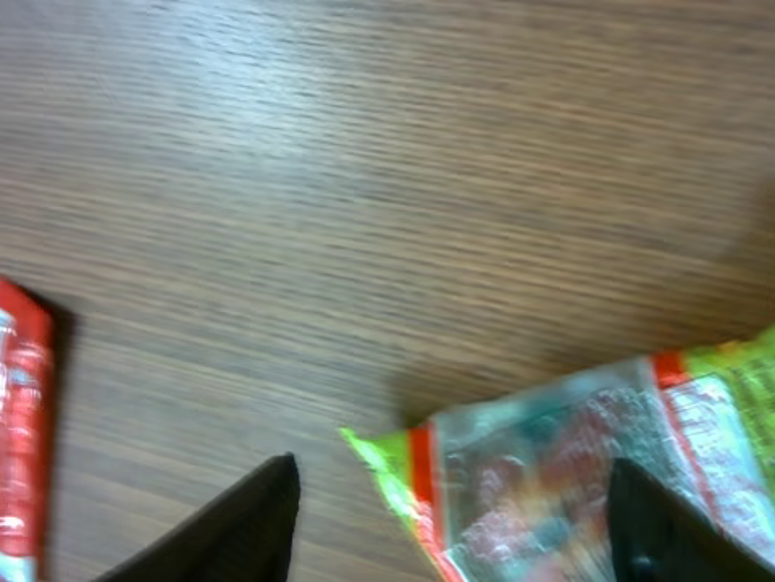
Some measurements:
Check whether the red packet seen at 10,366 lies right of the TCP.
no

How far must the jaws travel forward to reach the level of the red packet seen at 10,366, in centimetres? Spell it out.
nine centimetres

